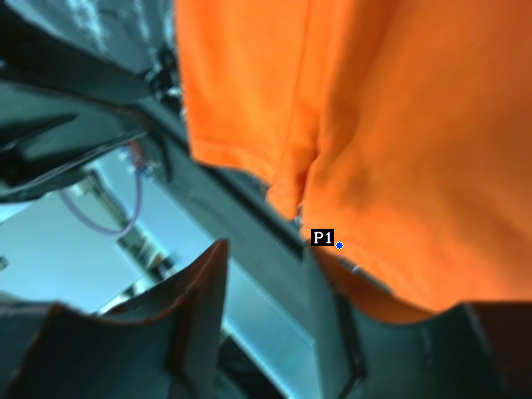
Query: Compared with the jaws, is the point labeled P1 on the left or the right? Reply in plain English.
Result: That's right.
